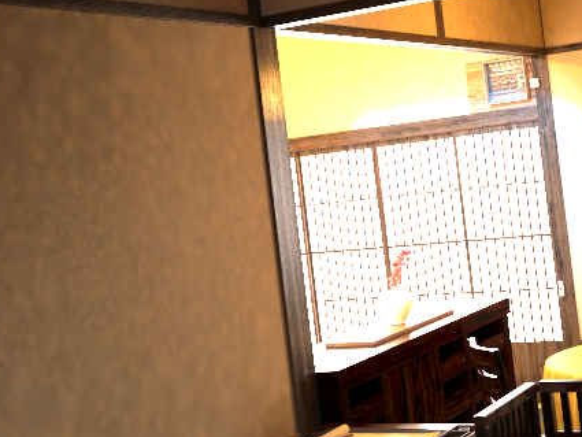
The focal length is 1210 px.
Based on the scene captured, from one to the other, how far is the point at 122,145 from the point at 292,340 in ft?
4.24

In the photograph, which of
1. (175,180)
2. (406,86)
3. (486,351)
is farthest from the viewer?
(406,86)

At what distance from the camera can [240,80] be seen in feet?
16.1

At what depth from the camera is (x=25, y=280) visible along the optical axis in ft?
12.2

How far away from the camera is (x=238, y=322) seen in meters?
4.74

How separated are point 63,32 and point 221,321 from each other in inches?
51.0

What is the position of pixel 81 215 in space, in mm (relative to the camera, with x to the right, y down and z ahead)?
(-684, -10, 3968)

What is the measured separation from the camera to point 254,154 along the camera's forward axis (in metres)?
4.94

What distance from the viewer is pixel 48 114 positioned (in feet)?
12.7

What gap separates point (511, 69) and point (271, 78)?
3868 millimetres

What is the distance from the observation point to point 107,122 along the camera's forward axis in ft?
13.5

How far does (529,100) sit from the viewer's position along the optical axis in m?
8.52

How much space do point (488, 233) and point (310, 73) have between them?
2423mm

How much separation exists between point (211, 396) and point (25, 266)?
109cm

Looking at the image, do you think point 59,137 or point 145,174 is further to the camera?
point 145,174

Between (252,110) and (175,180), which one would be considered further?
(252,110)

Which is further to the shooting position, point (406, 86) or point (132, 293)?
point (406, 86)

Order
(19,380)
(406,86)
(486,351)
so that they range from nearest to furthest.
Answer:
(19,380) < (486,351) < (406,86)

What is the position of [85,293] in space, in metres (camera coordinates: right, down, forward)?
(-0.67, 0.24, 3.96)

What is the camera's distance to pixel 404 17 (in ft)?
20.9

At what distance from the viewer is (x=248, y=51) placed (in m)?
4.98

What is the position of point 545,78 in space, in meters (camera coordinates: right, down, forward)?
(1.78, -0.98, 8.45)

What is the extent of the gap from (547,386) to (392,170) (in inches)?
271
